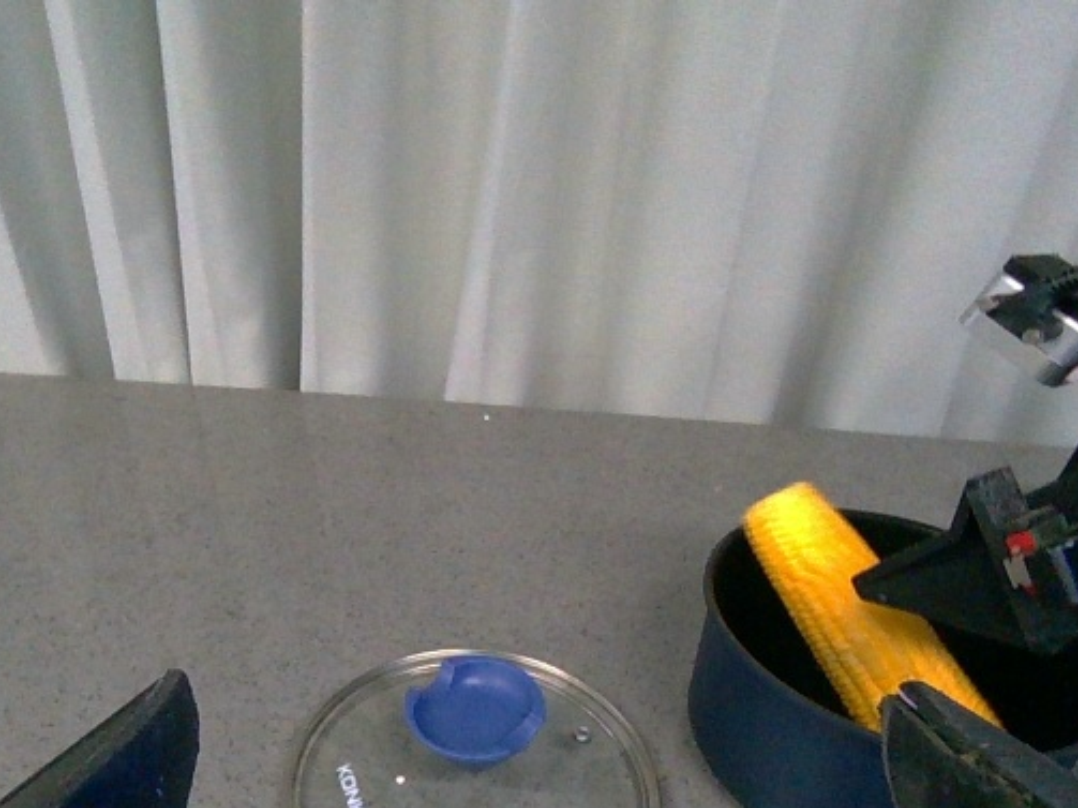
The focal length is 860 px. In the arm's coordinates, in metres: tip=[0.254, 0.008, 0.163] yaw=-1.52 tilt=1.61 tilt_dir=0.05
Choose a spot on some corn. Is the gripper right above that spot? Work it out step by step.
Corn: pixel (871, 648)
Spot straight below the gripper: below the image
Gap right in the image ≈ 0.172 m
Gap up in the image ≈ 0.211 m
Image right, in the arm's axes = (cos(yaw), sin(yaw)) = (cos(-1.52), sin(-1.52)) = (0.051, -0.999)
Image up, in the arm's axes = (-sin(yaw), cos(yaw)) = (0.999, 0.051)
Move = gap right × image right + gap up × image up = 0.172 × (0.051, -0.999) + 0.211 × (0.999, 0.051) = (0.220, -0.161) m
Goal = tip + move = (0.254, 0.008) + (0.220, -0.161) = (0.474, -0.153) m
Distance to move = √(0.220² + (-0.161)²) = 0.273 m
Lined up (within 0.02 m)? 0.273 ≥ 0.02, so no
